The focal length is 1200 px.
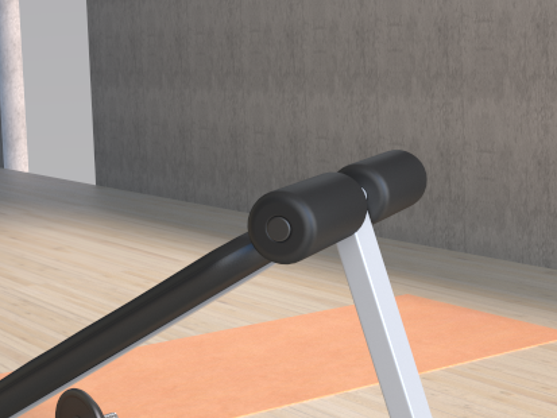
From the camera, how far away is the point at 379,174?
5.01ft

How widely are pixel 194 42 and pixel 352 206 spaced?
16.4ft

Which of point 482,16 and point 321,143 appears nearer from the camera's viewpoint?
point 482,16

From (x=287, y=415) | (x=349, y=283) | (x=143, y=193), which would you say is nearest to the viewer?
(x=349, y=283)

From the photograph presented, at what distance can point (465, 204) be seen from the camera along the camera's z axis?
15.9 feet

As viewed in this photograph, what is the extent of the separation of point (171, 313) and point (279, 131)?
14.3 ft

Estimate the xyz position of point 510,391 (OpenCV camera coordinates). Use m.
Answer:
(0.57, 0.45, 3.07)

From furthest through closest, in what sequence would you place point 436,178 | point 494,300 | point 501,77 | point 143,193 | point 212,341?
point 143,193 > point 436,178 > point 501,77 > point 494,300 > point 212,341

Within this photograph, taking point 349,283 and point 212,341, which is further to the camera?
point 212,341

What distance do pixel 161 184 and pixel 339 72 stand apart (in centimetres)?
172

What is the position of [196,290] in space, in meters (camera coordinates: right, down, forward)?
(-0.10, 0.10, 1.41)

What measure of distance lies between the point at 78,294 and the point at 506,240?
1.64 meters

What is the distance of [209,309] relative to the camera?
158 inches

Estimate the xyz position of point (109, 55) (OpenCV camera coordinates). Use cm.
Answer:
(-100, -91, 706)

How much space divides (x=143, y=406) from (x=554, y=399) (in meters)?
1.00

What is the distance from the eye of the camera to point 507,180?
465 centimetres

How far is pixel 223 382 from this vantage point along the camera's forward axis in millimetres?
3175

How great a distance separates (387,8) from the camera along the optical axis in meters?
5.07

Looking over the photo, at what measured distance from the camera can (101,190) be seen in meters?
7.11

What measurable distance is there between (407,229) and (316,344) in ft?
5.51

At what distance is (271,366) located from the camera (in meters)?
3.32

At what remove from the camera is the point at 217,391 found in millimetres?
3094

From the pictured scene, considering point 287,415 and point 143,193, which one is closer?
point 287,415
